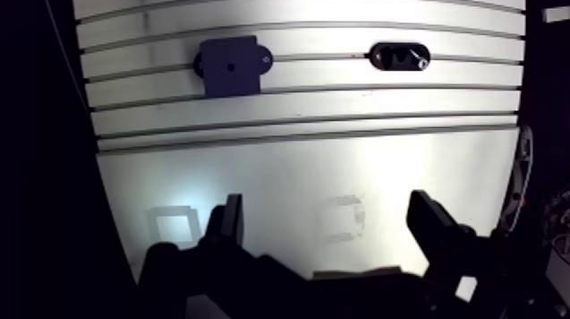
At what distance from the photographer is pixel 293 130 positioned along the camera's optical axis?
0.549 metres

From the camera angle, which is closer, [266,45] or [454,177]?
[266,45]

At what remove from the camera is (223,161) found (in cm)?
54.7

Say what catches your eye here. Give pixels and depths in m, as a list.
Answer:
- table [292,168]: 0.563 m
- dark holder [400,56]: 0.491 m

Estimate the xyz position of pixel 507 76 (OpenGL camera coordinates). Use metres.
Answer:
(0.426, 0.157, -0.540)

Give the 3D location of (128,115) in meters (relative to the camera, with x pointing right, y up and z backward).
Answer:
(-0.253, 0.073, -0.513)

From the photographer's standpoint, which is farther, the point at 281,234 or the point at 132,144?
the point at 281,234

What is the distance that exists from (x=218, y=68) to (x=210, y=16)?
101 millimetres

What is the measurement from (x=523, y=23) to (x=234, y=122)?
0.574m

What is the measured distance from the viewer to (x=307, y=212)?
1.959 feet

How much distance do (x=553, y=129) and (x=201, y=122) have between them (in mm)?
2193

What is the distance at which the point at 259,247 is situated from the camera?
2.030 feet

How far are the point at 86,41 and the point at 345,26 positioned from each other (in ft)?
1.349

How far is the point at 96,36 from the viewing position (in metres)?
0.457

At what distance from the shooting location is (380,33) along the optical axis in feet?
1.634

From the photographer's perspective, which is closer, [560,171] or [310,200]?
[310,200]

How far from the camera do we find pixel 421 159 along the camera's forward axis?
576 millimetres

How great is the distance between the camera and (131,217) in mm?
571
